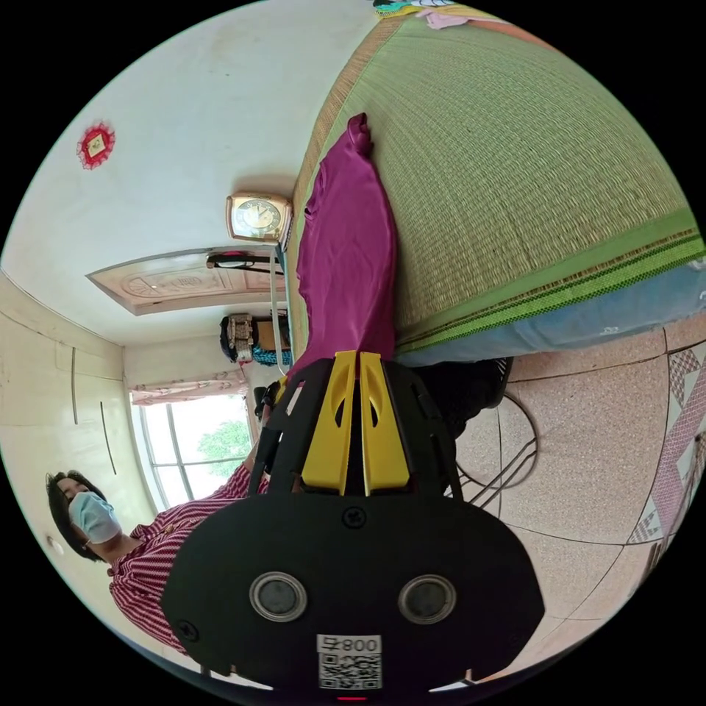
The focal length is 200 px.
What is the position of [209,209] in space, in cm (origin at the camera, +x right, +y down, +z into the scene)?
(-83.8, -86.1, 80.7)

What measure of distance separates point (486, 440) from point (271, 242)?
5.351 ft

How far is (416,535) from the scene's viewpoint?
1.55 inches

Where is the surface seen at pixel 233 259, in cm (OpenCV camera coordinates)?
(-89.6, -73.2, 124.4)

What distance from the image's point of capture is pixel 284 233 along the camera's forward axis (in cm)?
106.6

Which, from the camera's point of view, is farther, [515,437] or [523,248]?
[515,437]

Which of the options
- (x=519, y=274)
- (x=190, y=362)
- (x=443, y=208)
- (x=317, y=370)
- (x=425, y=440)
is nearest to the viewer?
(x=425, y=440)

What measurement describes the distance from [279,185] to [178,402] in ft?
11.397

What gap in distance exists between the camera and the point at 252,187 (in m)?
0.774

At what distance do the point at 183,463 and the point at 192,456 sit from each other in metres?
0.251

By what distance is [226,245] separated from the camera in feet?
3.827

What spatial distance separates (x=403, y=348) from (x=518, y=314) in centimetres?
15.8

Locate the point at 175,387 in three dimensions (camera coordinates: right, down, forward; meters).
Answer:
(-2.723, 0.435, 2.368)

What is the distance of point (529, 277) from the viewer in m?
0.118

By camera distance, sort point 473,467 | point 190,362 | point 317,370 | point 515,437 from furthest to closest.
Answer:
point 190,362, point 473,467, point 515,437, point 317,370

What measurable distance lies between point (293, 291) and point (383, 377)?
107.4 cm

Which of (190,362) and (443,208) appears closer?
(443,208)

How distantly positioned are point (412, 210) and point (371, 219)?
100 millimetres

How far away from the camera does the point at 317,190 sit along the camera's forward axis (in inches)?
20.30

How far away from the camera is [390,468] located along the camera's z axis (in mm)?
63

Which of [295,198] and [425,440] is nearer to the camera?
[425,440]

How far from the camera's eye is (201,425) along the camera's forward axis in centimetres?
272.7

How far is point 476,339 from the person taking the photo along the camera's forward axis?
18.9 centimetres
